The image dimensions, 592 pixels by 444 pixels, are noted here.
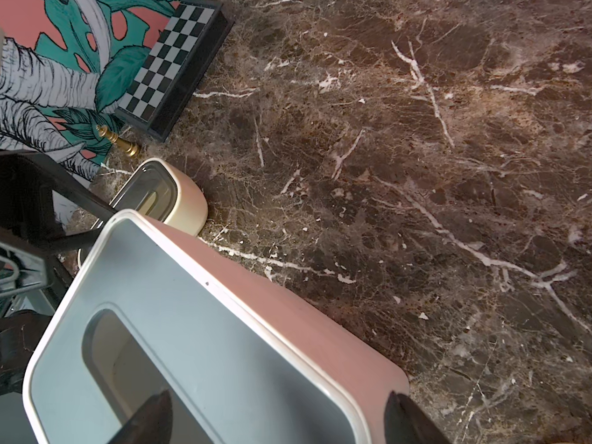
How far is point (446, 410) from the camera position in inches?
11.47

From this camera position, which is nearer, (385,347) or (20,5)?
(385,347)

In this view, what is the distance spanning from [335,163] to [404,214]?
0.353ft

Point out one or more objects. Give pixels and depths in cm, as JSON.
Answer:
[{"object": "grey-lidded box", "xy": [219, 354], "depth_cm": 13.0}]

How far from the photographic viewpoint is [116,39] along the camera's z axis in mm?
604

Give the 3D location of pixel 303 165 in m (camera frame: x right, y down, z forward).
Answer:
(0.009, -0.071, 0.429)

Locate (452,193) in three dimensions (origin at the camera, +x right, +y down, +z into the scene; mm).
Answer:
(164, -27, 346)

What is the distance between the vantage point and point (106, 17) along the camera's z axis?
57.7 centimetres

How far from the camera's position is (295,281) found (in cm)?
38.3

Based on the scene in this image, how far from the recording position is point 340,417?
10.5 centimetres

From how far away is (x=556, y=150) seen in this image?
0.32 m

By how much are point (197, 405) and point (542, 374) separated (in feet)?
0.96

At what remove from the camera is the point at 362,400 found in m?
0.11

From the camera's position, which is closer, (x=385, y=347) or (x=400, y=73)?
(x=385, y=347)

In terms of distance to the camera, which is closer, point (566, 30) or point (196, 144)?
point (566, 30)

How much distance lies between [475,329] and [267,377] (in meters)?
0.26

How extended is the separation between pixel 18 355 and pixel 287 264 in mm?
336

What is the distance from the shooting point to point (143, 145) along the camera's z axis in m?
0.58
